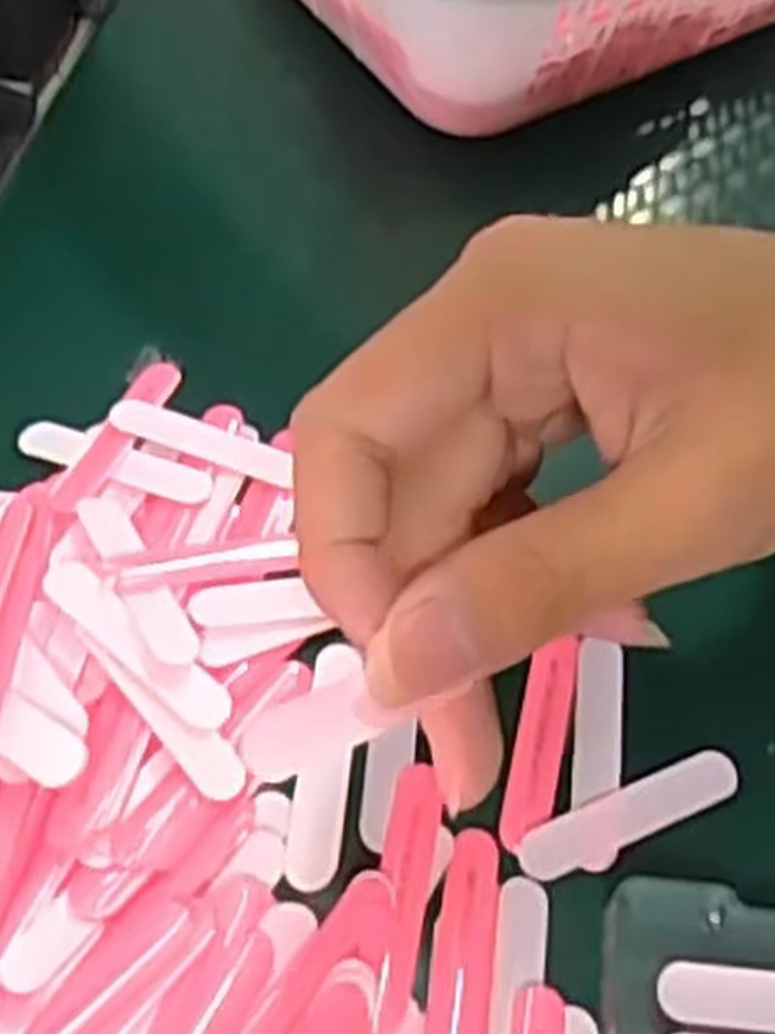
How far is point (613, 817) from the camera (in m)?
0.26
